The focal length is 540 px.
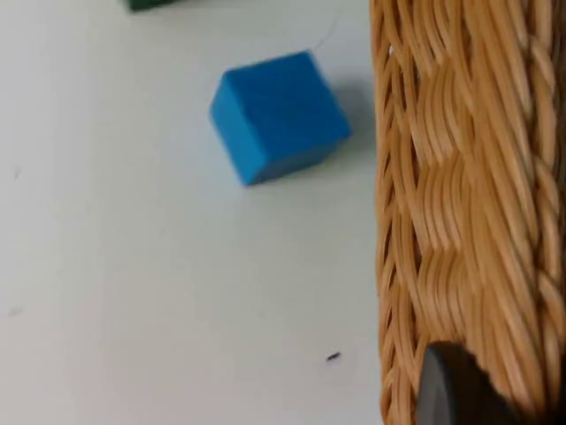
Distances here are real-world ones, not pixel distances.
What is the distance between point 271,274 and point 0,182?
0.147m

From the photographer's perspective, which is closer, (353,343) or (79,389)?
(79,389)

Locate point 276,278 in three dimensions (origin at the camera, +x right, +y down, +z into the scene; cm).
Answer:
(-0.6, 3.2, 30.4)

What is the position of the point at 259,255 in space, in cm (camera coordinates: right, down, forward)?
(-1.5, 1.9, 30.5)

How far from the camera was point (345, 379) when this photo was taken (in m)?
0.301

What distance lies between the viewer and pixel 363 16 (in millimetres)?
373

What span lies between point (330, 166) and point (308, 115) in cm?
5.9

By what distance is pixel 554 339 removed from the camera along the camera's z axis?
8.4 cm

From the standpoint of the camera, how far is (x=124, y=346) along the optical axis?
10.66 inches

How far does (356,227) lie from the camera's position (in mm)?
328

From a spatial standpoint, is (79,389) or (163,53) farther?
(163,53)

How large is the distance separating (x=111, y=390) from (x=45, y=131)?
138 millimetres

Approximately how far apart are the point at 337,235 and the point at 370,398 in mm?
93

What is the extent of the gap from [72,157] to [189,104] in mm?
72

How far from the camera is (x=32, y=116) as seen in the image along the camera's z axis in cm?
28.9

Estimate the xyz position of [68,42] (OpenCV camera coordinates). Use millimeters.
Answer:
(-122, -100, 306)

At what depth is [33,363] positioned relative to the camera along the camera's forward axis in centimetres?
25.7

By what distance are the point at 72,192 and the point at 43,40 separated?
0.090 metres

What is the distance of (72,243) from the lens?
277 millimetres

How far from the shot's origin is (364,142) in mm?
346
